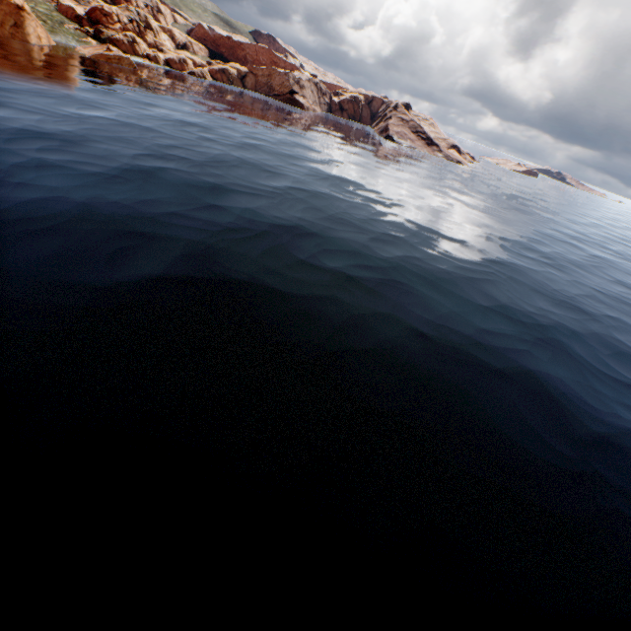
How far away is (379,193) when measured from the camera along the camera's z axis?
38562mm

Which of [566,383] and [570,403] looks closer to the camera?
[570,403]

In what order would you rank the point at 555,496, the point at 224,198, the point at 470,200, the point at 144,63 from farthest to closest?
the point at 144,63, the point at 470,200, the point at 224,198, the point at 555,496

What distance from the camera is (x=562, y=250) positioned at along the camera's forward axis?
1671 inches

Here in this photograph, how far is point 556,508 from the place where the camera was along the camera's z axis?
10586 mm

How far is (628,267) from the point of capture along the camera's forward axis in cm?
4606

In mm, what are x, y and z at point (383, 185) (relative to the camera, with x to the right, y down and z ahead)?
(9131, -17529, 42656)

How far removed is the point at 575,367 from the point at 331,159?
135 feet

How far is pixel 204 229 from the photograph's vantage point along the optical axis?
1897cm

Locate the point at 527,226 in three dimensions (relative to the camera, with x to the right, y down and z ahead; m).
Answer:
(33.29, -13.98, 49.44)

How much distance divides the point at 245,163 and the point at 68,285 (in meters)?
25.1

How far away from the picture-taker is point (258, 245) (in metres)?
19.4

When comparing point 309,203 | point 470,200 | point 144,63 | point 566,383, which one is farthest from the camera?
point 144,63

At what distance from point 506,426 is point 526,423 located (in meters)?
1.29

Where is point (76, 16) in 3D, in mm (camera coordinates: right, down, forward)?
(-53568, -67043, 70688)

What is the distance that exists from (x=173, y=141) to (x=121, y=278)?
2455cm

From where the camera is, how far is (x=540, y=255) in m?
37.0

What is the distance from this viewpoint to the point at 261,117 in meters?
60.0

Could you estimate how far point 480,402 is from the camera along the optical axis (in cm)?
1370

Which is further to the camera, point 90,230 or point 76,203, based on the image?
point 76,203

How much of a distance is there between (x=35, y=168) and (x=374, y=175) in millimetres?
39124

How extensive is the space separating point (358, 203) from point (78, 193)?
23615 mm

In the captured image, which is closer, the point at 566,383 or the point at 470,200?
the point at 566,383
